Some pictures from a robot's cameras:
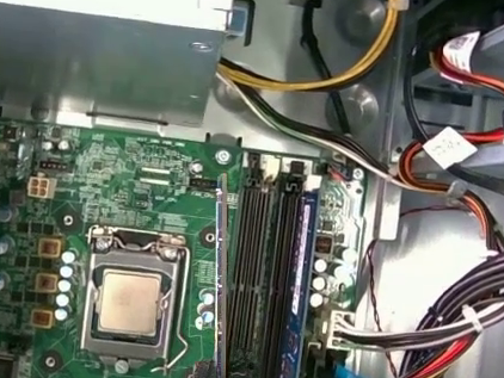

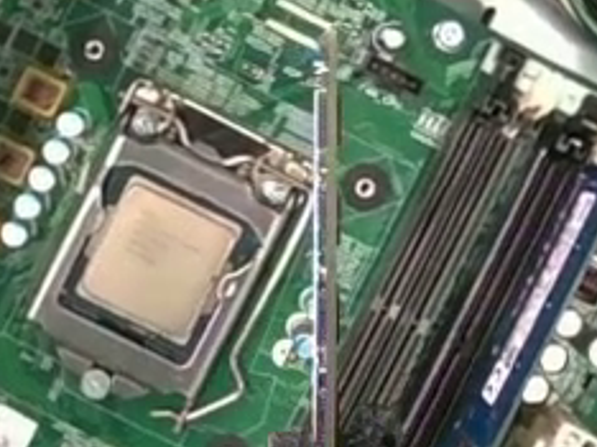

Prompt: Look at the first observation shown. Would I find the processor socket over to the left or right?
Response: left

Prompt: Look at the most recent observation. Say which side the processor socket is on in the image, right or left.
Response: left

